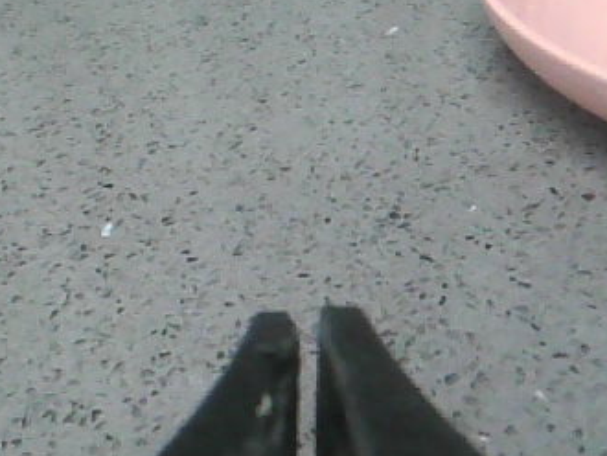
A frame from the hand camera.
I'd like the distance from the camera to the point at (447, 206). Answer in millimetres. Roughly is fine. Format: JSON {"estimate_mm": 214}
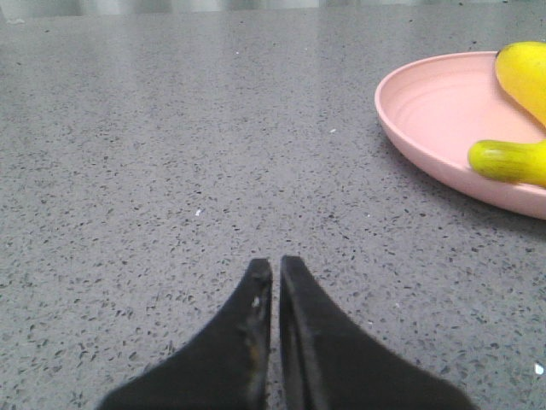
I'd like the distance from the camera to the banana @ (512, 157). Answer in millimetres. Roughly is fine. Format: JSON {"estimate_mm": 181}
